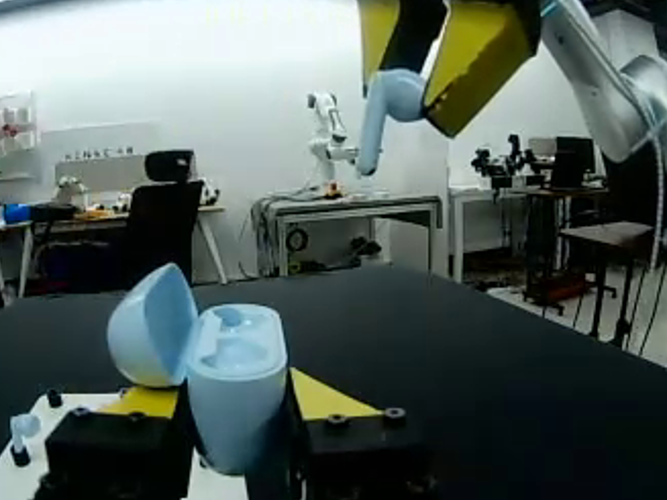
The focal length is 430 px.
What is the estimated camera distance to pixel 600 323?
2336 mm

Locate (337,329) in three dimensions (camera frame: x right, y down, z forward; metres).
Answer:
(0.006, 0.089, 0.481)

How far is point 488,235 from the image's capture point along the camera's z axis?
11.563 feet

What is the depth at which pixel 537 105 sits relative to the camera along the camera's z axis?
359.6 centimetres

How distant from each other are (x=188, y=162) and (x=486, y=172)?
2075 mm

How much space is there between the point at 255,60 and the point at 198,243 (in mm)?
1418

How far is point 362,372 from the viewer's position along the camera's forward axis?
1.224 feet

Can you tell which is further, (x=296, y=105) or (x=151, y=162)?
(x=296, y=105)

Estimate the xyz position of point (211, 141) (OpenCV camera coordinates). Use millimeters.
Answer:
(-855, -766, 2888)

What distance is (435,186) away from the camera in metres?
2.964

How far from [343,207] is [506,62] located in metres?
2.243

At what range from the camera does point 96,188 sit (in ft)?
8.876

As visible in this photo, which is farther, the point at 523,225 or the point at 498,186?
the point at 523,225

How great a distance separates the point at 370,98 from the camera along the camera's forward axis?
0.118m

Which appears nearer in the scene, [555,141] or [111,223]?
[111,223]

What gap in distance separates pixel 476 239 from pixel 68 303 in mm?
3348

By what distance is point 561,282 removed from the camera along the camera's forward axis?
2827mm

